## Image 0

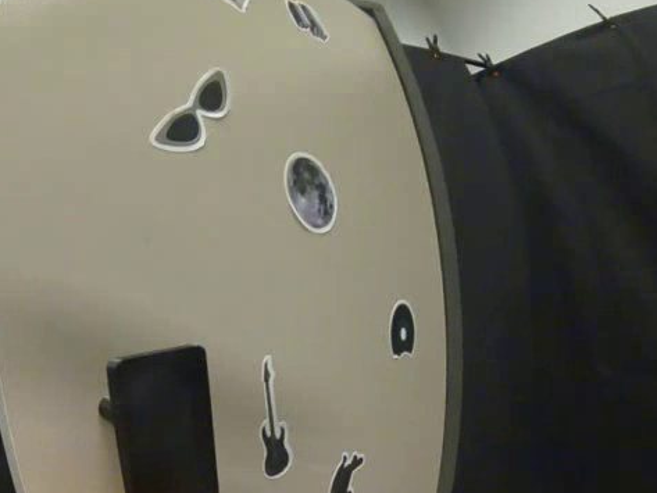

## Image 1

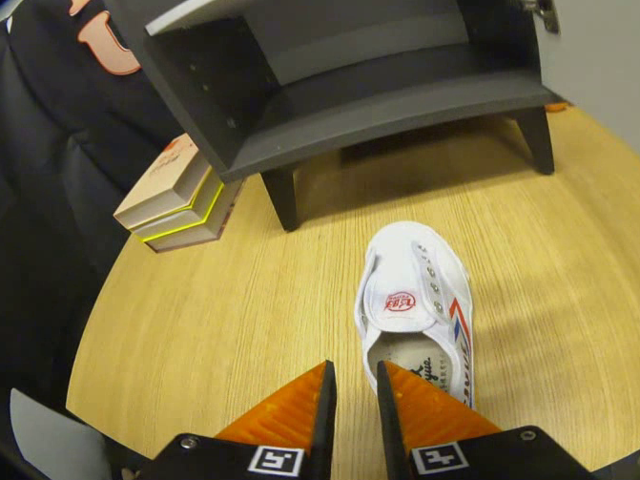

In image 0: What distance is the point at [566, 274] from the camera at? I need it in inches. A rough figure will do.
42
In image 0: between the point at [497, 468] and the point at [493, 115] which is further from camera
point at [493, 115]
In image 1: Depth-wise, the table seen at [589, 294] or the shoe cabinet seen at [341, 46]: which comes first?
table
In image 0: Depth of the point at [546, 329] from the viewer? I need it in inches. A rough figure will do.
43
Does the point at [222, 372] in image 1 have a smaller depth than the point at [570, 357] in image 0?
Yes
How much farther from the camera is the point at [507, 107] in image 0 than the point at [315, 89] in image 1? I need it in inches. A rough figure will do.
31
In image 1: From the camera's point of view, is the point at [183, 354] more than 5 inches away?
Yes
